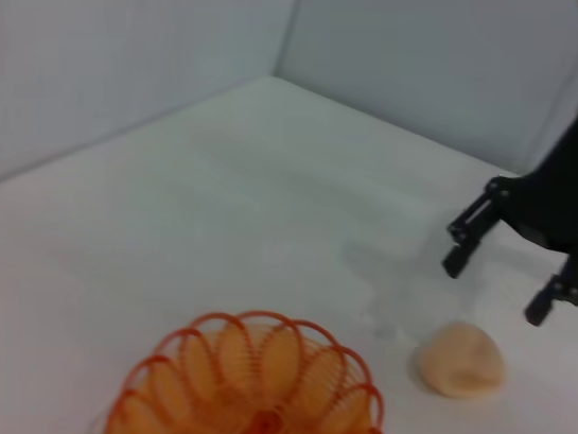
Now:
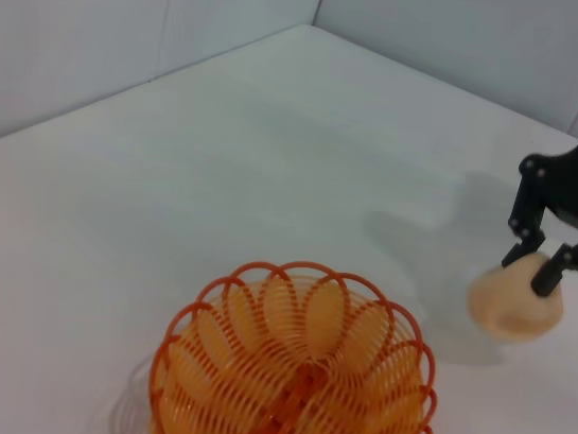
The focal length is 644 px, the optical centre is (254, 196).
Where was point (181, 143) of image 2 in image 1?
[145, 195]
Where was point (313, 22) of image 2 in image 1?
[275, 73]
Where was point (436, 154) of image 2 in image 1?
[393, 198]
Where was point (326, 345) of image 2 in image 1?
[281, 391]
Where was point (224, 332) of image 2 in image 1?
[180, 383]
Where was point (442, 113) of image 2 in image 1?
[400, 157]
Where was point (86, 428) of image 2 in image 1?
out of view
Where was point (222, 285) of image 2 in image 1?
[179, 338]
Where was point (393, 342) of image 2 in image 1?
[346, 385]
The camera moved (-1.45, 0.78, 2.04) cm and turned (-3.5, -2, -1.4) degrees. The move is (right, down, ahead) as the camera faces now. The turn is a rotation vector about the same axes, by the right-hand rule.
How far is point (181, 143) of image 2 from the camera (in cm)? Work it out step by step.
Match in image 1: (145, 195)
Lens distortion: small
With the camera's turn undone = (145, 195) rotated by (3.5, 2, 1.4) degrees = (168, 153)
Disparity in x = 168 − 181 = -13 px
Pixels from centre = 168 − 254 = -86 px
Depth = (focal length × move right − pixels from centre × move ahead) / disparity = (644 × (-1.45) − (-86) × 2.04) / (-13) = (-933.8 − (-175.44)) / (-13) = -758.36 / (-13) = 58.3 cm
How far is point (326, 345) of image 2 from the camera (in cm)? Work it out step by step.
Match in image 1: (281, 391)
Lens distortion: small
With the camera's turn undone = (281, 391) rotated by (3.5, 2, 1.4) degrees = (299, 350)
Disparity in x = 299 − 326 = -27 px
Pixels from centre = 299 − 254 = 45 px
Depth = (focal length × move right − pixels from centre × move ahead) / disparity = (644 × (-1.45) − 45 × 2.04) / (-27) = (-933.8 − 91.8) / (-27) = -1025.6 / (-27) = 38.0 cm
